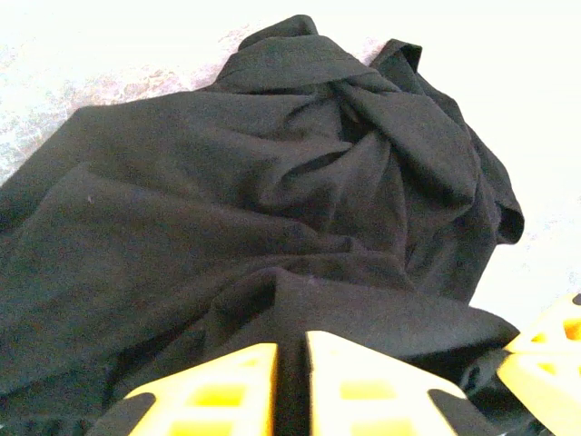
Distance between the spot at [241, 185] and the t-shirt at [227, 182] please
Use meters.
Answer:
~0.009 metres
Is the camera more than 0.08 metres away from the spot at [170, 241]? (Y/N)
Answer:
Y
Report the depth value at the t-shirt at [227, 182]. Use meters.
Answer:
~0.200 metres
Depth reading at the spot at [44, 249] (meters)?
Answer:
~0.158 metres
